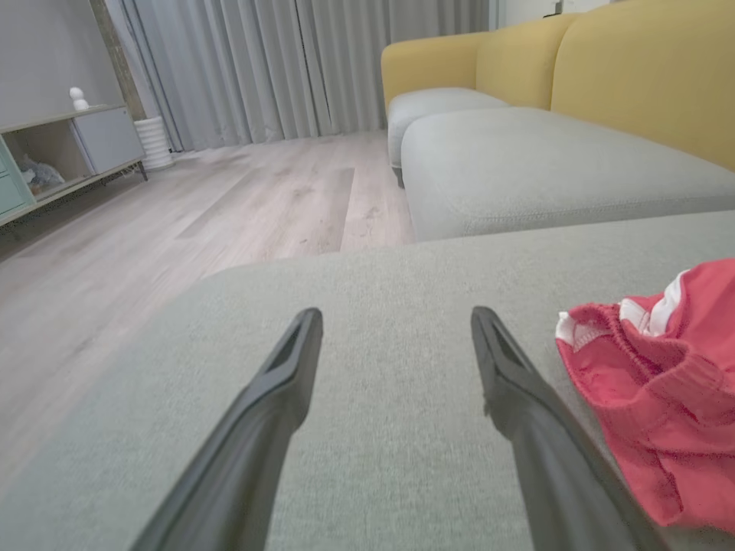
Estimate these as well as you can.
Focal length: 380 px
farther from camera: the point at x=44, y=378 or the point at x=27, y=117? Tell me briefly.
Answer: The point at x=27, y=117 is deeper.
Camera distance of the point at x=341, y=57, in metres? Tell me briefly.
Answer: Estimated at 3.30 m.
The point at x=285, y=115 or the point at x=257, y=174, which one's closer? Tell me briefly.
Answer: That would be the point at x=257, y=174.
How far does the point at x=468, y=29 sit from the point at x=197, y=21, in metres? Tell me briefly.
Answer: ~2.26 m
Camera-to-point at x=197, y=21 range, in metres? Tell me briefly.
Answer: Somewhere near 3.18 m.
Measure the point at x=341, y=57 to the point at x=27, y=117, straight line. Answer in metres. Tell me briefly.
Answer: 2.25 m
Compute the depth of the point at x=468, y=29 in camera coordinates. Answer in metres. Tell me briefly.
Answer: Looks like 3.18 m.
